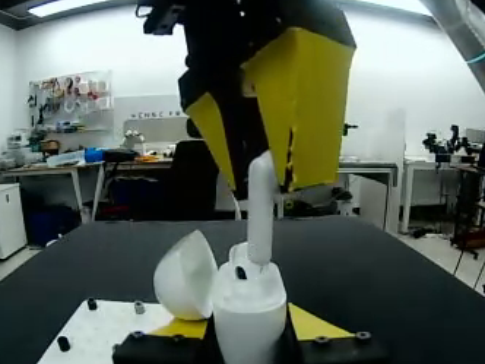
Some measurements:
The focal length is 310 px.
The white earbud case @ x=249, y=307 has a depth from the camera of 8cm.
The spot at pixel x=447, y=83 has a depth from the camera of 303cm.
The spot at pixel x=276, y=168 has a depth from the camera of 8cm.
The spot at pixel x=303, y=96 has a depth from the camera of 7cm.
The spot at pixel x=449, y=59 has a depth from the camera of 301cm.
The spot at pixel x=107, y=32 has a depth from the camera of 295cm.
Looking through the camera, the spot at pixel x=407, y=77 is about 303cm away.
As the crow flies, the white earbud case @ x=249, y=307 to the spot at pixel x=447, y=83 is 406cm.
